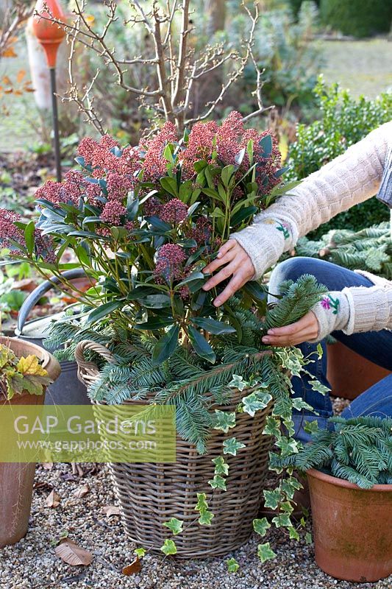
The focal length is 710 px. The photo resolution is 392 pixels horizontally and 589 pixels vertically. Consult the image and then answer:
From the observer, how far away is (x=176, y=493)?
1.91 m

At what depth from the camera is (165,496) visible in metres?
1.92

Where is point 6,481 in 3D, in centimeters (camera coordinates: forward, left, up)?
(200, 53, -53)

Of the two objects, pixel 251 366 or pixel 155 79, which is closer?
pixel 251 366

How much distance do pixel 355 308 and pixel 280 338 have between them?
0.26 metres

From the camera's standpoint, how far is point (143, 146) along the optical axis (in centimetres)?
200

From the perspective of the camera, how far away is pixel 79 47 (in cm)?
606

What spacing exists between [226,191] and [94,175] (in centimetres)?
33

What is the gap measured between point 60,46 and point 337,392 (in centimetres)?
440

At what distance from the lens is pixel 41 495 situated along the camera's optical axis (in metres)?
2.32

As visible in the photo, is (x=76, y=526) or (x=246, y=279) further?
(x=76, y=526)

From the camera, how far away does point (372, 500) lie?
5.98 ft

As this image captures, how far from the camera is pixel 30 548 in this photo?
2055mm

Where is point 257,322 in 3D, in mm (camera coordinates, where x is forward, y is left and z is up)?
(1940, -169, -75)

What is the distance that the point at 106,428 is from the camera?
193cm

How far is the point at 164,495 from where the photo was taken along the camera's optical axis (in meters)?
1.91

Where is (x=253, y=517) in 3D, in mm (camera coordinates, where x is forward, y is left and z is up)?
(2062, -167, -646)

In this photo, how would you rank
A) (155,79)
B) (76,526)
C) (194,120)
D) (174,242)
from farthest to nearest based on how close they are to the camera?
(155,79) → (194,120) → (76,526) → (174,242)

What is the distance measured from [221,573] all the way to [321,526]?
1.02 ft

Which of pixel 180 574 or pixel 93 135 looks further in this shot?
pixel 93 135

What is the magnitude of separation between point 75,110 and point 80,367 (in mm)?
4177

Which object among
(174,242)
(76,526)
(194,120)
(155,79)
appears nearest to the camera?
(174,242)

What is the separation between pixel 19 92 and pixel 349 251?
275 cm
